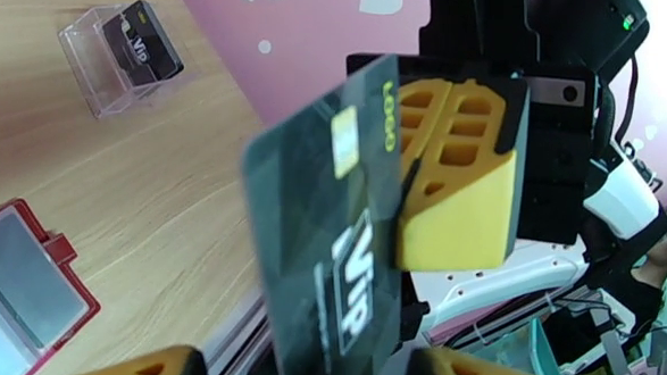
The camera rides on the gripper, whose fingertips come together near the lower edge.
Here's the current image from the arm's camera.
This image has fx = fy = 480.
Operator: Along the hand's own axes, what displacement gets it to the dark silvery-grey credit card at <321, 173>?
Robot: 0.1 inches right, then 1.6 inches up, then 0.4 inches forward
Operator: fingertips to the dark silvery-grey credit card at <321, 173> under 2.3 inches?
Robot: yes
